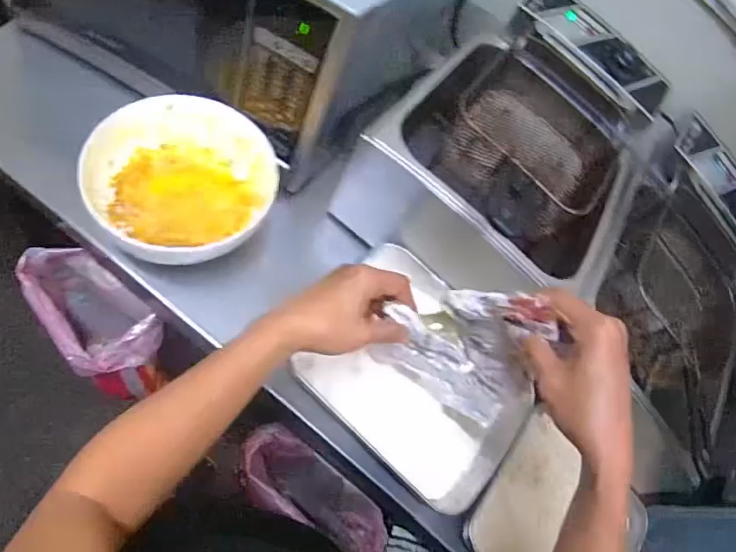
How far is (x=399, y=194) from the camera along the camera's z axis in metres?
0.652

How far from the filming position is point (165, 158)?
22.97 inches

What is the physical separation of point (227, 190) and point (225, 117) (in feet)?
0.281

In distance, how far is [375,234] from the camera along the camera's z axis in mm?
639

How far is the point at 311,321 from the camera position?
387 millimetres

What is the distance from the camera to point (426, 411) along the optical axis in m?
0.566

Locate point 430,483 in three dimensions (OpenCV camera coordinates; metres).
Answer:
(0.074, 0.210, 0.528)

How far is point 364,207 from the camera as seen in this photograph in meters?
0.644

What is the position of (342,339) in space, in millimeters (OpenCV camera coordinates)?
(-20, 48, 401)

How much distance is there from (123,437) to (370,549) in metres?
0.485

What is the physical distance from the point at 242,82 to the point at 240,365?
31.9 cm

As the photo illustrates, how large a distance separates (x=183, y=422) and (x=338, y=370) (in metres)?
0.212

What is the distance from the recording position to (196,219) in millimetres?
567

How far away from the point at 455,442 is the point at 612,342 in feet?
0.962

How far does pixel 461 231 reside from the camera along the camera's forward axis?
0.660m

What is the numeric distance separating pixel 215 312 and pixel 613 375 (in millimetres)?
405

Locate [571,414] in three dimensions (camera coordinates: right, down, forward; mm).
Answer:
(134, 79, 314)

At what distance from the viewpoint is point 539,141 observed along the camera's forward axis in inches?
26.85
